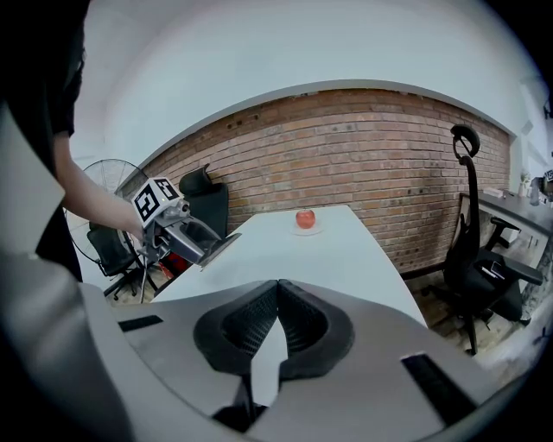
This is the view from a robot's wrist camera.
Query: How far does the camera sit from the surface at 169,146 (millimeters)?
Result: 828 mm
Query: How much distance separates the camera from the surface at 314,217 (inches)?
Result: 20.4 in
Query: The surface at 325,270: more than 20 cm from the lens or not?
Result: yes
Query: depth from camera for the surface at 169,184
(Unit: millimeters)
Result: 228 mm
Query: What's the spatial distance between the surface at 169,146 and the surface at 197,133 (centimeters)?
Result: 28.6 cm
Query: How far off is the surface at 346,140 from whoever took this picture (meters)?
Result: 0.657 m
